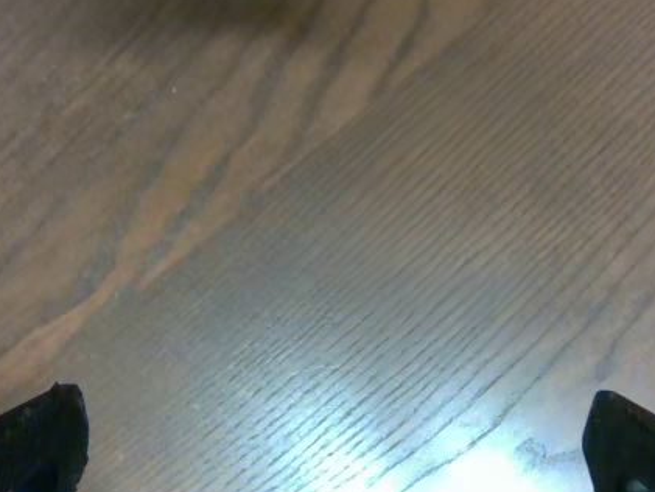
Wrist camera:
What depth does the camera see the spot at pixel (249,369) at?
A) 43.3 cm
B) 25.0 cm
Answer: B
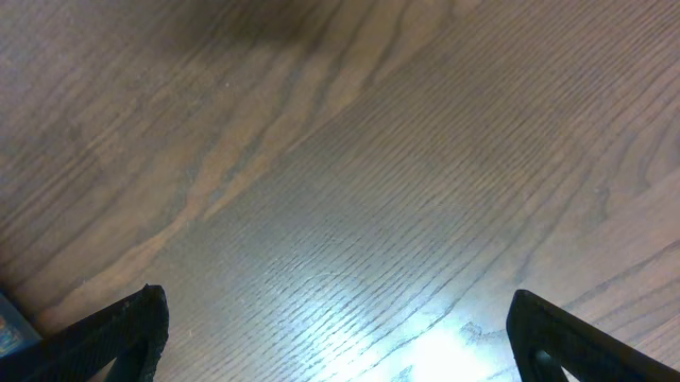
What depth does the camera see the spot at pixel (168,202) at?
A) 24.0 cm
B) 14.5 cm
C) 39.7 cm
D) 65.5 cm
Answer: A
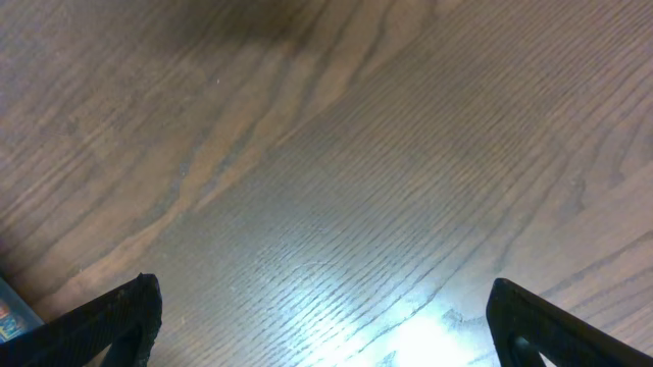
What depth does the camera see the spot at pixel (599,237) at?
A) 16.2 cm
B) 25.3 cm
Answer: B
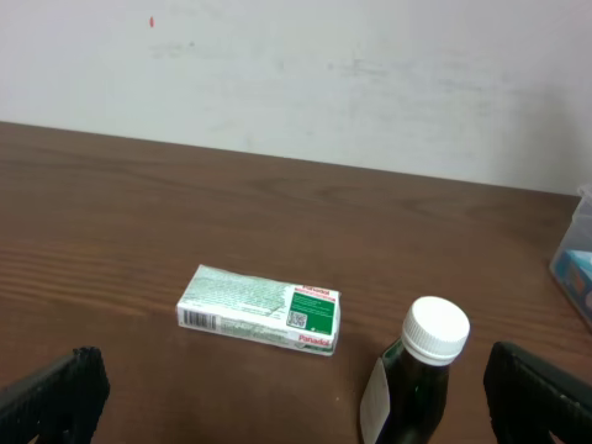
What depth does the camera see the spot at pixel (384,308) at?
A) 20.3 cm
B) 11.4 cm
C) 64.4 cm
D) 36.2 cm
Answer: D
